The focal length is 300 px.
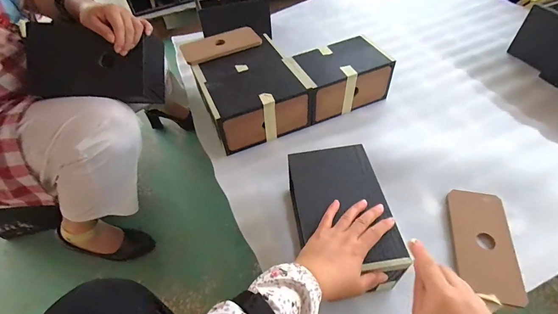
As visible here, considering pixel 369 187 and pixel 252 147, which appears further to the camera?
pixel 252 147

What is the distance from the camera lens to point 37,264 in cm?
82.2

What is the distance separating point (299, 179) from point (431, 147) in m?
0.334

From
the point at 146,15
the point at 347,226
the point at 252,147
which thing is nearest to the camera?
the point at 347,226

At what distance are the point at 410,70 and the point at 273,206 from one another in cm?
54.3

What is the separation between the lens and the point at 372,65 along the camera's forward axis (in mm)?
699

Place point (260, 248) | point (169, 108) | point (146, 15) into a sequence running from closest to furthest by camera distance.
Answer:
point (260, 248) → point (169, 108) → point (146, 15)

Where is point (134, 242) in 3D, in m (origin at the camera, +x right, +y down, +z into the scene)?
(-0.385, 0.227, 0.801)

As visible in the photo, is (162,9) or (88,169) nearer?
(88,169)

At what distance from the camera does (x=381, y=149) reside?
26.36 inches

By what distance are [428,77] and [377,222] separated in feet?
1.768

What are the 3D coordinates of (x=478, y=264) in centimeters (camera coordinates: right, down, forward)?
(32.3, 17.3, 48.7)

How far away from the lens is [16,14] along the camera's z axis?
2.161 ft

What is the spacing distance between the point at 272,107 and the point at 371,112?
0.861ft

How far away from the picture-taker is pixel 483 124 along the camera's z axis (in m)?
0.679

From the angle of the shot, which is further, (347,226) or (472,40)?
(472,40)

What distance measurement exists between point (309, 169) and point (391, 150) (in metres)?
0.248

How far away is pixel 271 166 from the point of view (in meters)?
0.644

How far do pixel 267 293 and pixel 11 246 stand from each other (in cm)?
88.8

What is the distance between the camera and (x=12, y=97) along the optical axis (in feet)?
1.903

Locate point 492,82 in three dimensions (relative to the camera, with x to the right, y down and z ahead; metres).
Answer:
(0.550, -0.193, 0.776)

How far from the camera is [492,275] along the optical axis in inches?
18.71

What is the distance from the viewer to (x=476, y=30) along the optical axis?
0.935 meters
